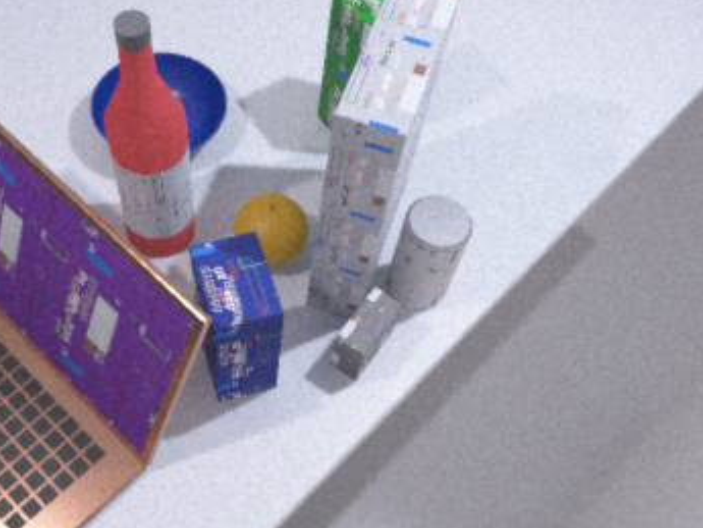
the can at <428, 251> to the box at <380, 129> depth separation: 17 cm.
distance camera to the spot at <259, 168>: 100 cm.
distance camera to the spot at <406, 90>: 67 cm.
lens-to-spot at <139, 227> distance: 87 cm.
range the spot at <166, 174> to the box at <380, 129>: 25 cm.
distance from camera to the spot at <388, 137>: 66 cm.
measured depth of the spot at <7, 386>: 81 cm.
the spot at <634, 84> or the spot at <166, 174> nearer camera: The spot at <166, 174>.
